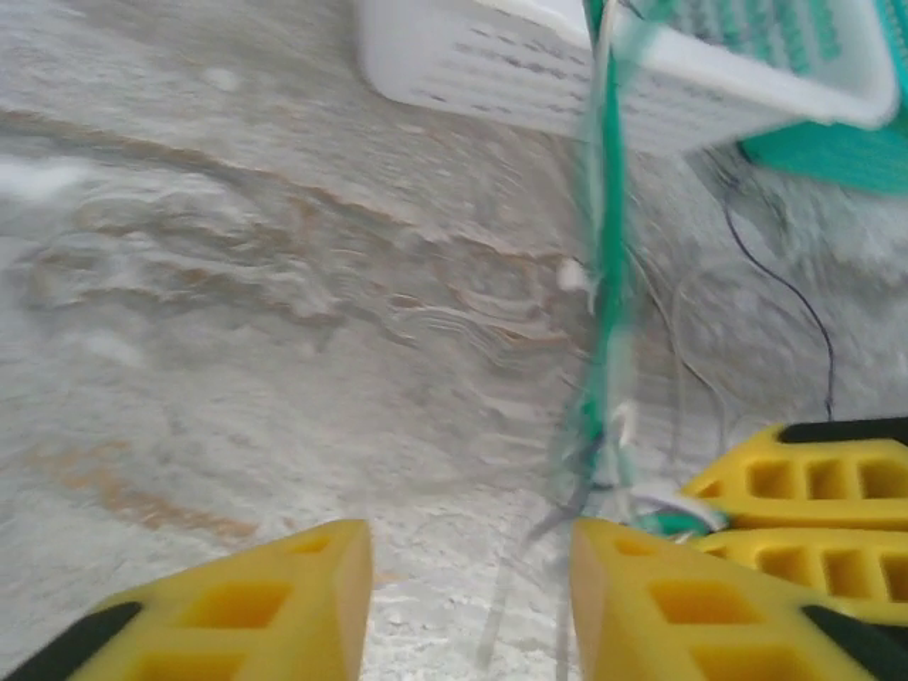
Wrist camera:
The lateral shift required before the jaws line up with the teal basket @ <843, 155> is 0.234 m right.
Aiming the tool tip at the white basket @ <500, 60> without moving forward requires 0.011 m right and 0.077 m up.
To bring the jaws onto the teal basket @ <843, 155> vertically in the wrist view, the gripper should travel 0.028 m up.
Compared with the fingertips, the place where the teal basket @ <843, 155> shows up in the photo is higher.
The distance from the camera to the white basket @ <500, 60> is 0.207 m.
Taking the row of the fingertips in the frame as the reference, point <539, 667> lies below it.
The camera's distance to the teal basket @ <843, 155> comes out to 0.343 m.
